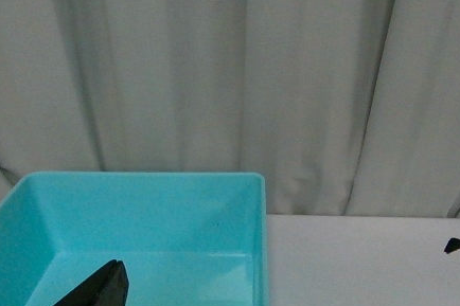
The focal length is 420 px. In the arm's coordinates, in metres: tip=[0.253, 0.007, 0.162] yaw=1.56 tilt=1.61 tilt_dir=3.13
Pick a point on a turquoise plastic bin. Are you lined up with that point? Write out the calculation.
Turquoise plastic bin: pixel (20, 261)
Going straight down, the gripper lands: below the picture
Gap right in the picture: about -0.224 m
Gap up in the picture: about 0.238 m
Picture right, in the arm's axes = (cos(yaw), sin(yaw)) = (cos(1.56), sin(1.56)) = (0.011, 1.000)
Picture up, in the arm's axes = (-sin(yaw), cos(yaw)) = (-1.000, 0.011)
Move = gap right * picture right + gap up * picture up = -0.224 * (0.011, 1.000) + 0.238 * (-1.000, 0.011) = (-0.240, -0.221) m
New position = tip + move = (0.253, 0.007) + (-0.240, -0.221) = (0.013, -0.214) m
Distance to move = sqrt((-0.240)^2 + (-0.221)^2) = 0.326 m
Lined up (within 0.02 m)? 0.326 >= 0.02, so no
